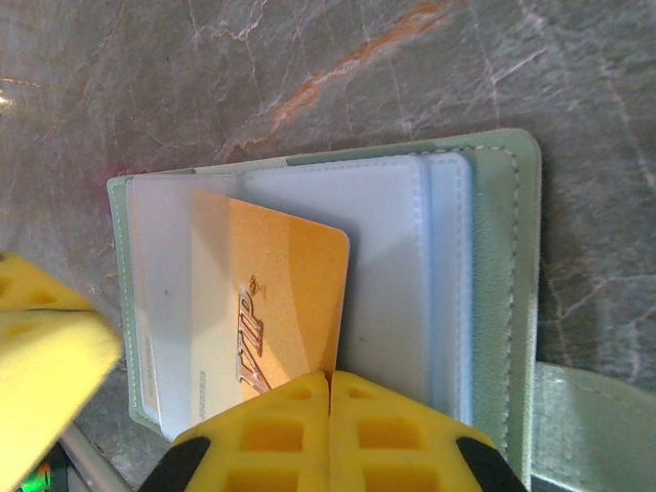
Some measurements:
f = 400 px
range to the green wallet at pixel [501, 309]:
75 millimeters.
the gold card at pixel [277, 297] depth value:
98 millimeters.
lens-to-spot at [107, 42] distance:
177 millimeters.
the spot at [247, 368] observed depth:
110 millimeters.
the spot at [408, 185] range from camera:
77 millimeters.
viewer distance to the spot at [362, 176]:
83 millimeters.
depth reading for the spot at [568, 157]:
66 millimeters.
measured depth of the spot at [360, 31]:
91 millimeters.
